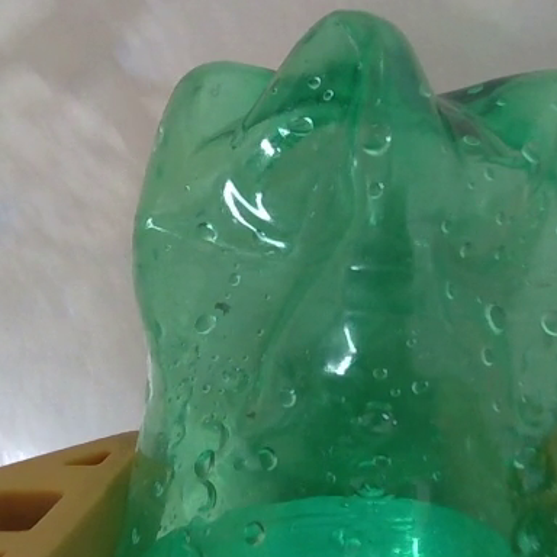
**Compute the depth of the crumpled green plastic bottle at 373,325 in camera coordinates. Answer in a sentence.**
The z-distance from the camera to the crumpled green plastic bottle at 373,325 is 69 mm.

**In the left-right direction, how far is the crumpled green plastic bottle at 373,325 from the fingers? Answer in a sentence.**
The lateral shift required before the jaws line up with the crumpled green plastic bottle at 373,325 is 4 mm to the right.

